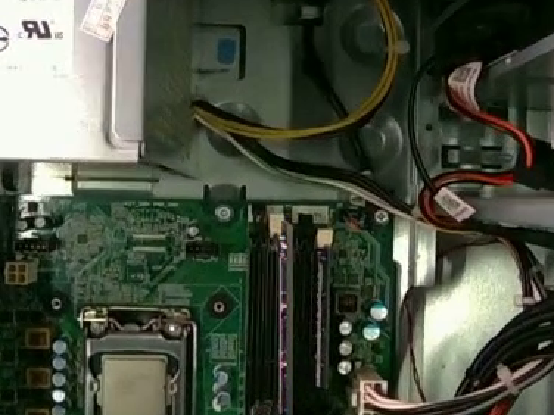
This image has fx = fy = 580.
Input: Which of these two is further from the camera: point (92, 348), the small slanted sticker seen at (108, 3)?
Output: point (92, 348)
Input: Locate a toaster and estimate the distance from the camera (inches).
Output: not found
